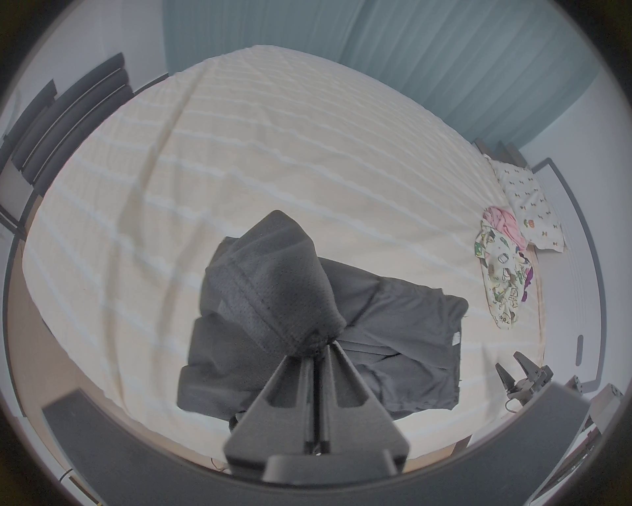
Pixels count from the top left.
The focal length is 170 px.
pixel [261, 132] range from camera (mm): 275
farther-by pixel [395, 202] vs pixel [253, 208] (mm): 79
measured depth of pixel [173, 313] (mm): 156
